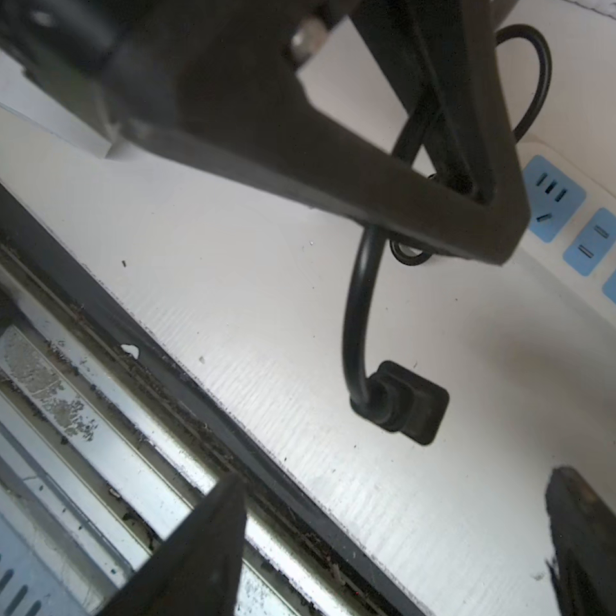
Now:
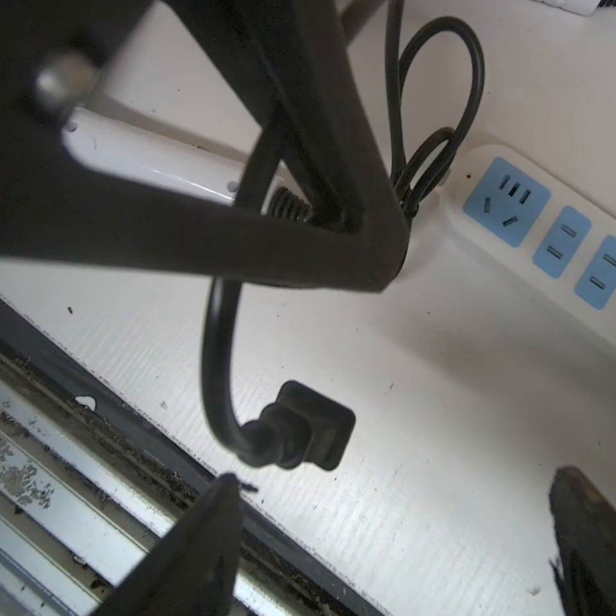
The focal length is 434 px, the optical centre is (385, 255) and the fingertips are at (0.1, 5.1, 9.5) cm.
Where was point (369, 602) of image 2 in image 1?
[378, 566]
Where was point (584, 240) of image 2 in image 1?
out of view
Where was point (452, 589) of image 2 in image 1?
[458, 564]
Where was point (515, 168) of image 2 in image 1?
[553, 167]
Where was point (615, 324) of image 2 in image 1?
out of view
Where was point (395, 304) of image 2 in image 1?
[428, 287]
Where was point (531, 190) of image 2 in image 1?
[567, 189]
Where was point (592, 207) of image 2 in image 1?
out of view
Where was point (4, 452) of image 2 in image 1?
[56, 386]
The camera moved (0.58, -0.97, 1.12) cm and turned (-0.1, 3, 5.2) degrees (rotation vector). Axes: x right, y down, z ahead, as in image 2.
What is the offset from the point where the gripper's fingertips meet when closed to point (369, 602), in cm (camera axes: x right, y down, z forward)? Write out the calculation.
Same point in image 1: (378, 566)
Lens distortion: small
Corrected for the turn = (378, 566) rotated by (0.1, -3, -5.2) degrees = (383, 565)
Shift in y = 565 - 602 = -37 px
Pixels from centre = 565 - 255 = 310 px
Depth = (focal length * move down - pixels from centre * move ahead) / shift = (434 * (-0.97) - 310 * 1.12) / (-37) = (-420.98 - 347.2) / (-37) = -768.18 / (-37) = 20.8 cm
Right of the camera ~ -0.8 cm
Down from the camera ~ 15.5 cm
From the fingertips = (right, down, depth) - fingertips = (-0.8, 15.5, 20.8) - (0.1, 5.1, 9.5) = (-0.9, 10.4, 11.3) cm
Would closing now pinch that exact spot? no
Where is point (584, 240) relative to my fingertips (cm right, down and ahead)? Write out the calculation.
Same point in image 1: out of view, so can't triangulate
Depth ~ 21.6 cm
Right of the camera = (x - centre x) * depth / focal length = (584 - 385) * 21.6 / 434 = 9.9 cm
Down from the camera = (y - centre y) * depth / focal length = (240 - 255) * 21.6 / 434 = -0.7 cm
From the fingertips = (right, down, depth) - fingertips = (9.9, -0.7, 21.6) - (0.1, 5.1, 9.5) = (9.8, -5.8, 12.1) cm
Would closing now pinch that exact spot? no
